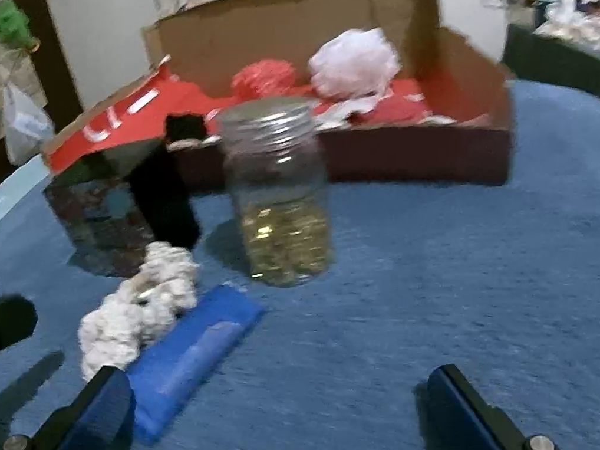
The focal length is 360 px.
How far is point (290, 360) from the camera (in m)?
0.134
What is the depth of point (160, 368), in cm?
12.6
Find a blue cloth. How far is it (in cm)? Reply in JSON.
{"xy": [585, 291], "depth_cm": 11.9}
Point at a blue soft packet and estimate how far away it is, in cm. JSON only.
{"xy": [179, 362], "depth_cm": 12.9}
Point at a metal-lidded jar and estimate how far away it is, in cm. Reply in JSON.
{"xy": [274, 165], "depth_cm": 13.4}
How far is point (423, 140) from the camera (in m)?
0.179
